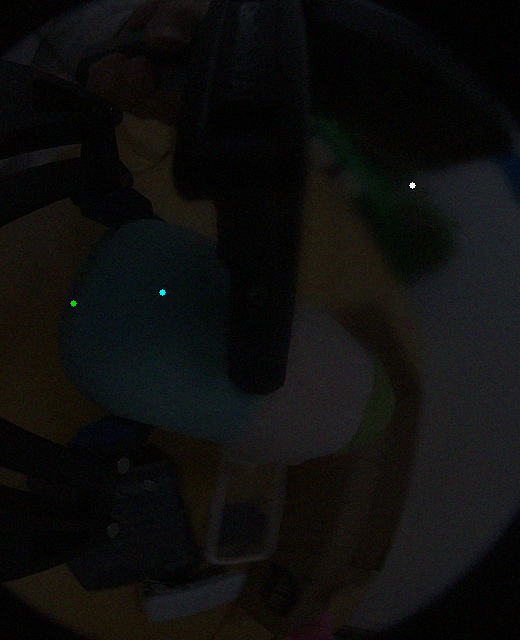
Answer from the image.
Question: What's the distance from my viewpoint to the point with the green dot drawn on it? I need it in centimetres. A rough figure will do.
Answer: 8cm

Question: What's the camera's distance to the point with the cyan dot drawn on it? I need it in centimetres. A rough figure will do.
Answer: 8cm

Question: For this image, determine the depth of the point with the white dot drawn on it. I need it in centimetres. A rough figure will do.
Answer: 145cm

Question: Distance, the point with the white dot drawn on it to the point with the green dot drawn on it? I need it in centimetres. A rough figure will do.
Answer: 229cm

